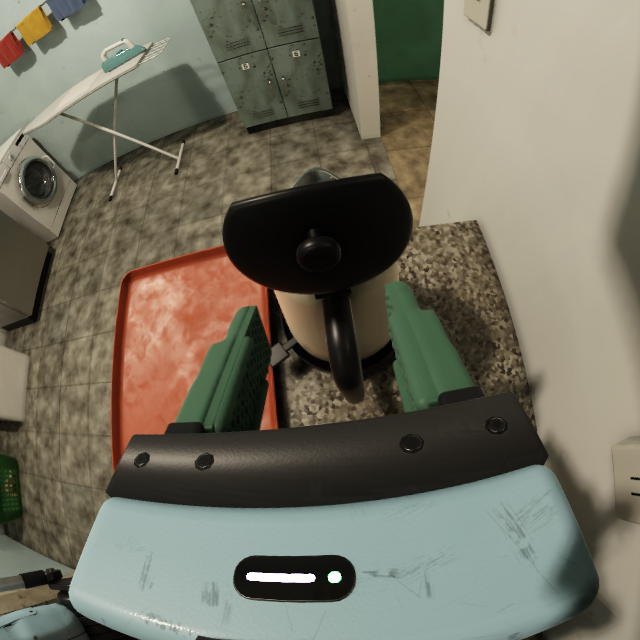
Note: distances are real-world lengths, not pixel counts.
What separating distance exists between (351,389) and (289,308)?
0.101 meters

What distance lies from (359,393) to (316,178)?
214mm

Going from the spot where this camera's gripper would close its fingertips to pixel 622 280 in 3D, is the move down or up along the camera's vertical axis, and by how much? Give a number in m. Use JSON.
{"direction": "up", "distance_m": 0.034}

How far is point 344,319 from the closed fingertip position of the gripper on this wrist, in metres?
0.099

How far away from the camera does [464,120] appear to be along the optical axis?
0.426m

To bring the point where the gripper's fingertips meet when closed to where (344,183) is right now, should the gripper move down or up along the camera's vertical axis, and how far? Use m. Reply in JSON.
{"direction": "up", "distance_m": 0.070}

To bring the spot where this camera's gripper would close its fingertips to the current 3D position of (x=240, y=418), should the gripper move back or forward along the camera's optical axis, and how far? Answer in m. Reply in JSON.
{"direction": "back", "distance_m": 0.048}

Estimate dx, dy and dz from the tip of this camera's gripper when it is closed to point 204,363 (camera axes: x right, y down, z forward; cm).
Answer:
(-4.5, 1.6, -4.0)

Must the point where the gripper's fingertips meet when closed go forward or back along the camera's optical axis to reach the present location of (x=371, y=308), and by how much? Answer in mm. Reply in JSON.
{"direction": "forward", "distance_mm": 147}

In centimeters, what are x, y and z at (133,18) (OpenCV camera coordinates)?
(-118.6, -191.8, 117.7)

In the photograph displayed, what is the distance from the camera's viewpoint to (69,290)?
1.808 meters

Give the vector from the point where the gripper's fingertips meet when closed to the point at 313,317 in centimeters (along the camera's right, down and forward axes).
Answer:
(-0.8, -0.2, 14.7)

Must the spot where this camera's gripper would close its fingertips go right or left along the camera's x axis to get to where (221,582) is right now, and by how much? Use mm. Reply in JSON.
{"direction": "left", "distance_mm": 18}

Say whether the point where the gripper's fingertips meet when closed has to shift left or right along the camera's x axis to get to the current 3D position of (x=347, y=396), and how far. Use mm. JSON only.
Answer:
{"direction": "right", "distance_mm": 23}

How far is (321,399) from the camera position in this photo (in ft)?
1.430

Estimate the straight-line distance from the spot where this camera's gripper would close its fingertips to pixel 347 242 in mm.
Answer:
59

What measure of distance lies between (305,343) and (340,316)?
0.147 meters

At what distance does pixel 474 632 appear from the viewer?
0.025m

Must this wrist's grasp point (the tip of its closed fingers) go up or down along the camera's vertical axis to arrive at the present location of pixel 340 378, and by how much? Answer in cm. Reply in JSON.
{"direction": "down", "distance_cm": 4.6}

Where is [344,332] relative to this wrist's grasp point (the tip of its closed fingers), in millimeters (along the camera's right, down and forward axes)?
(16, 10, 92)
